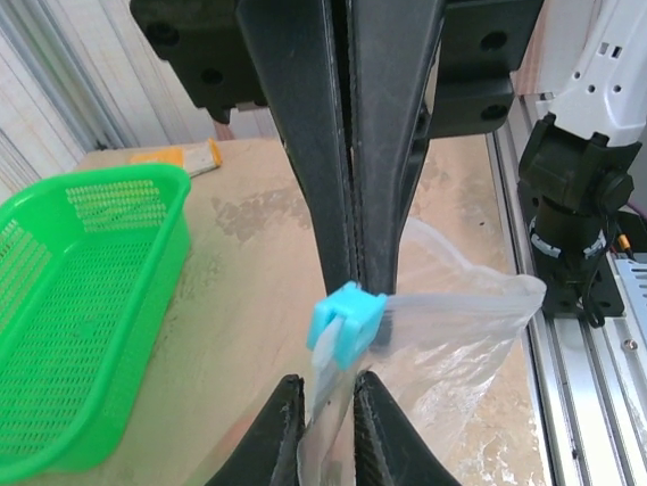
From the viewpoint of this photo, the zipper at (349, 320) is 3.0 in away.
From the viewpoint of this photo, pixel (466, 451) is 14.2 in away.
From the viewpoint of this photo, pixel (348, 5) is 3.5 in away.
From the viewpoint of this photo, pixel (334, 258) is 3.5 in away.
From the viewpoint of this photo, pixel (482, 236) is 20.2 in away.
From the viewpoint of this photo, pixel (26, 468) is 12.4 in away.
